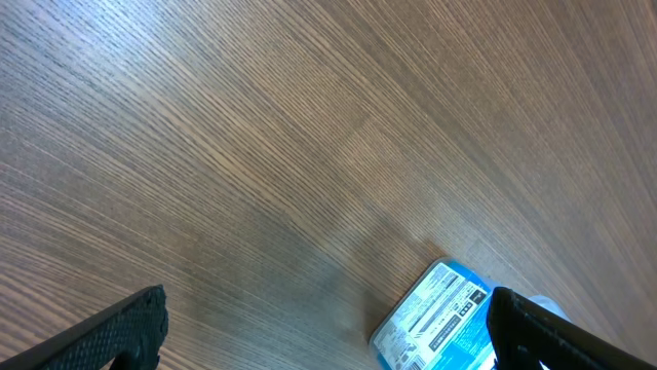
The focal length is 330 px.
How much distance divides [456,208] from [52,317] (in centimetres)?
30.2

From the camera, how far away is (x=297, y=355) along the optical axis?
0.887 feet

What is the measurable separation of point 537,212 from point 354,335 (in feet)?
0.711

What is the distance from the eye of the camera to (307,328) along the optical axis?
26.8 cm

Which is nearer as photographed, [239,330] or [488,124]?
[239,330]

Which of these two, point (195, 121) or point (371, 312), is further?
point (371, 312)

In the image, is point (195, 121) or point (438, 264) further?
point (438, 264)

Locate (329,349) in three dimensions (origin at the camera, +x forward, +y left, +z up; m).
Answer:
(0.280, 0.000, -0.138)

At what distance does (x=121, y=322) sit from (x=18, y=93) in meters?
0.173

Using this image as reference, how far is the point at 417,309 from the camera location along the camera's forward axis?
0.279 metres

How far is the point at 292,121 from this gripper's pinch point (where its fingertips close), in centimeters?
15.5

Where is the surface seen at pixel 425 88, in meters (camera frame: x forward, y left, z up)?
(0.256, -0.074, 0.075)

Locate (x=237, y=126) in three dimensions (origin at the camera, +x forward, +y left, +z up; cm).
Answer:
(21.6, 5.9, 3.8)

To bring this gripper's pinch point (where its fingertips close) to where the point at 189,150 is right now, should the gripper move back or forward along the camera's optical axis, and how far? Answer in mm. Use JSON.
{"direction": "forward", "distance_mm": 114}

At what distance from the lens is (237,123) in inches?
8.47

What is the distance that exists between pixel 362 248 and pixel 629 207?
0.340m

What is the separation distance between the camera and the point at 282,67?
217 mm

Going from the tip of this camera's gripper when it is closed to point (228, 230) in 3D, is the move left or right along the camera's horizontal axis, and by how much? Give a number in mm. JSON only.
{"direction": "left", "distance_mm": 68}

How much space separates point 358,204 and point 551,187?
0.211m

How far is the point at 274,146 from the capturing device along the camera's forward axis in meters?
0.227

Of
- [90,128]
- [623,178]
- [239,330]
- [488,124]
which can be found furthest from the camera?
[623,178]

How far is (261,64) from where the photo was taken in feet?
0.696

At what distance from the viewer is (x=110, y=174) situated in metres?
0.197

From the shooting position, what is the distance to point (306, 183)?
24.0 cm

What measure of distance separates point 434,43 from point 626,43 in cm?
22.1

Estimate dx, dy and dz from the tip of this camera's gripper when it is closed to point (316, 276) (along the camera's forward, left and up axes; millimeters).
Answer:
(165, 9, -37)

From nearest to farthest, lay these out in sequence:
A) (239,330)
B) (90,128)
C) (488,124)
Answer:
(90,128) → (239,330) → (488,124)
